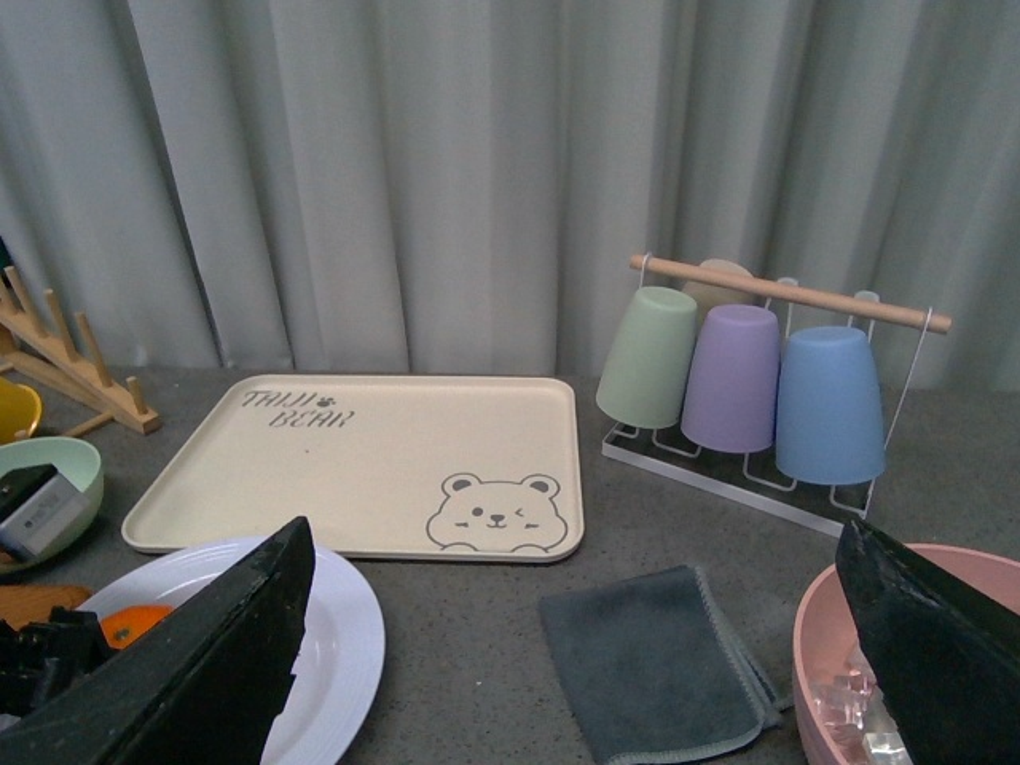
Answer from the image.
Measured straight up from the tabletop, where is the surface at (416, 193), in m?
0.212m.
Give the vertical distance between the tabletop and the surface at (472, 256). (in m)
0.147m.
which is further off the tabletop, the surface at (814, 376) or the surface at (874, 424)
The surface at (814, 376).
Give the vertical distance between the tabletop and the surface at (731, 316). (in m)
0.161m.
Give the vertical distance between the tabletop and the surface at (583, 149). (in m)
0.251m.
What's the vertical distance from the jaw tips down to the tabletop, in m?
0.298m.
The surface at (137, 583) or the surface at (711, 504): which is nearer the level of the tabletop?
The surface at (711, 504).
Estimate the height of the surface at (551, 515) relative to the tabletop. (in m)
0.000m.
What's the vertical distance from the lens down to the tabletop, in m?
0.369m.
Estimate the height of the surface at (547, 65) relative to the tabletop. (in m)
0.329m.
